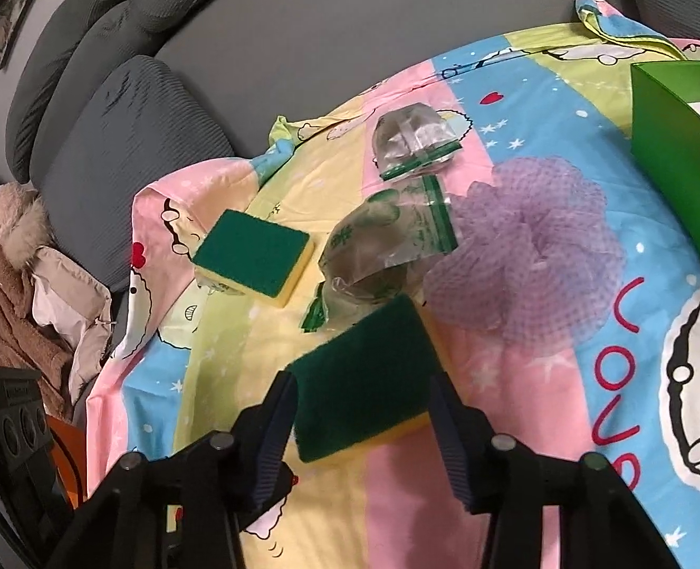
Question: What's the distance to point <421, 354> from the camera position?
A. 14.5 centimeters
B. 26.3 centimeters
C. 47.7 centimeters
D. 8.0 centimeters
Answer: A

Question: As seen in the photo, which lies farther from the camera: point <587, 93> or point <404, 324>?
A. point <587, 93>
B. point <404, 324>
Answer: A

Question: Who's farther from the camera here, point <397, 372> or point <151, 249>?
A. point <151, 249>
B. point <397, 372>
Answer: A

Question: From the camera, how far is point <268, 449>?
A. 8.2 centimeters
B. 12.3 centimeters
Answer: A

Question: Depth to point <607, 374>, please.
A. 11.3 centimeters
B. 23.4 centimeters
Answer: A

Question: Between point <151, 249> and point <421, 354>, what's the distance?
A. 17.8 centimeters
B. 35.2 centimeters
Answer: B

